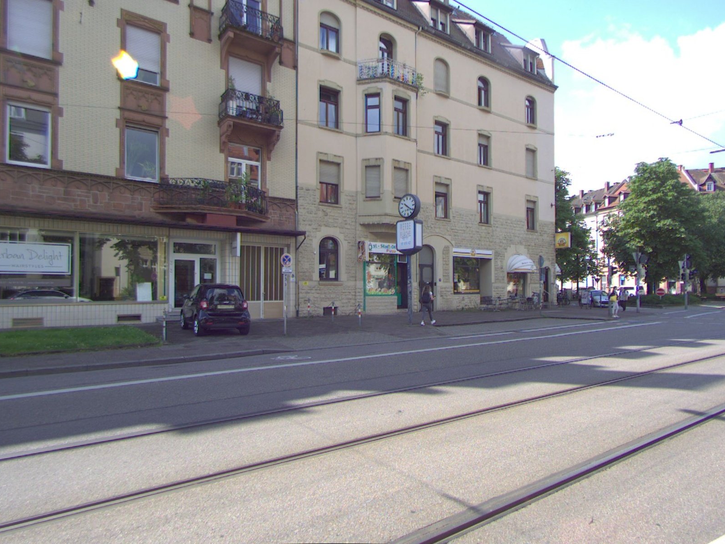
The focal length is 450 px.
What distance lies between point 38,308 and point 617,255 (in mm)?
47266

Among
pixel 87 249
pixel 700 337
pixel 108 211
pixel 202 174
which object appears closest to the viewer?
pixel 700 337

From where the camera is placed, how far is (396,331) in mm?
15559

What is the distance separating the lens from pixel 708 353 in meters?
10.3

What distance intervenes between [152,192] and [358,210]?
9.46 metres

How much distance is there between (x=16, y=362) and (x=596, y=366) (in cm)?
1113

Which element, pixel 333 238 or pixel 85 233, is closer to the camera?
pixel 85 233

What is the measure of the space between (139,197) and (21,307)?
16.8ft

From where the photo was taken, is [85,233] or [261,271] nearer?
[85,233]

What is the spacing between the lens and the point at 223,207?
16.9 meters

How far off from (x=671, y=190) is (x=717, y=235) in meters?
8.74

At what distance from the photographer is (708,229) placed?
45.7 metres

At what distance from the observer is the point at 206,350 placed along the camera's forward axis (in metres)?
10.5

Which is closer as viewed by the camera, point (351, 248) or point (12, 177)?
point (12, 177)

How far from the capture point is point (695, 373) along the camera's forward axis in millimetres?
7818

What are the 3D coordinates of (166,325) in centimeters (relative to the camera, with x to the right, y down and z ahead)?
(-648, 170, 1437)

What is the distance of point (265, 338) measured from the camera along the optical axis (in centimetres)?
1270

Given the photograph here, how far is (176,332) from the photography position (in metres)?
13.1

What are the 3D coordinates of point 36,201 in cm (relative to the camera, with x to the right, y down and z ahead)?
(-1064, -220, 1403)

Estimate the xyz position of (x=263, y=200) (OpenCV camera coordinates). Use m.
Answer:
(-4.29, -2.95, 18.99)

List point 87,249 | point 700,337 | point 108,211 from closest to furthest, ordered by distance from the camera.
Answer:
point 700,337
point 108,211
point 87,249

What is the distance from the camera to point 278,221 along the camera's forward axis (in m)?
19.3

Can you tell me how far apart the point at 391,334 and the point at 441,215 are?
12562 millimetres
